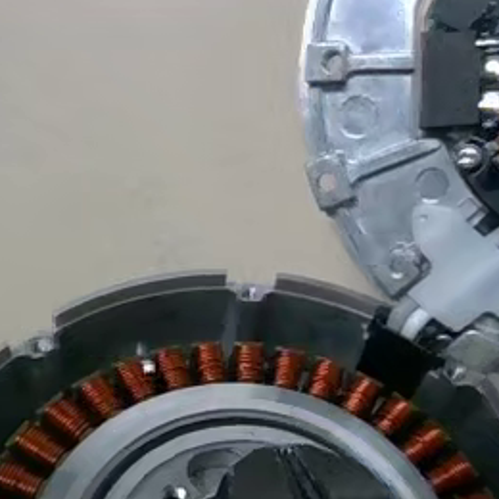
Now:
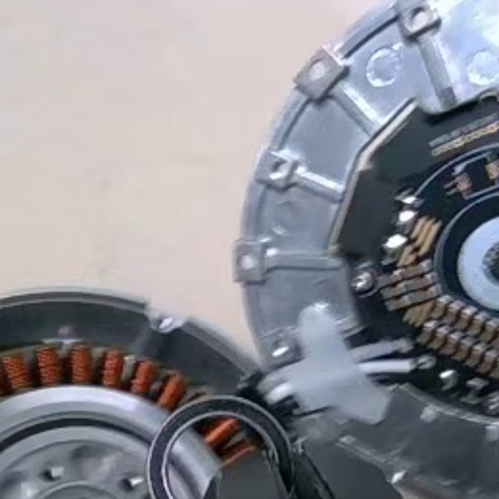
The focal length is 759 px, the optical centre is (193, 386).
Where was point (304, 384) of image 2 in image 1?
[443, 300]
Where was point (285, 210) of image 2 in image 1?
[351, 108]
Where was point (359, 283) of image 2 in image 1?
[467, 158]
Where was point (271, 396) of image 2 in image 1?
[408, 329]
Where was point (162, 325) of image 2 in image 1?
[250, 294]
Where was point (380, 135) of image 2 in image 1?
out of view
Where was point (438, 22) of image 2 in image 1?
out of view
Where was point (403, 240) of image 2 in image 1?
out of view
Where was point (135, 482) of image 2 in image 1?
hidden
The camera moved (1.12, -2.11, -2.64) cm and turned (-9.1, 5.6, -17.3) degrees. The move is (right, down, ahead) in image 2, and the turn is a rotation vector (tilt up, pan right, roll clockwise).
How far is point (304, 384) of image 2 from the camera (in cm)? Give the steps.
Match in image 1: (443, 300)
Lens distortion: small
Without the rotation = (443, 300) rotated by (9.1, -5.6, 17.3) degrees = (401, 249)
Disparity in y = 249 - 384 = -135 px
Pixels from centre = 249 - 386 = -137 px
Depth = (focal length × move down - pixels from centre × move ahead) / disparity = (759 × (-2.11) - (-137) × (-2.64)) / (-135) = (-1601.49 - 361.68) / (-135) = -1963.17 / (-135) = 14.5 cm
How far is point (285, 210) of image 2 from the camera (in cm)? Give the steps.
Match in image 1: (351, 108)
Lens distortion: small
Without the rotation = (351, 108) rotated by (9.1, -5.6, 17.3) degrees = (381, 25)
Disparity in y = 25 - 210 = -185 px
Pixels from centre = 25 - 386 = -361 px
Depth = (focal length × move down - pixels from centre × move ahead) / disparity = (759 × (-2.11) - (-361) × (-2.64)) / (-185) = (-1601.49 - 953.04) / (-185) = -2554.53 / (-185) = 13.8 cm
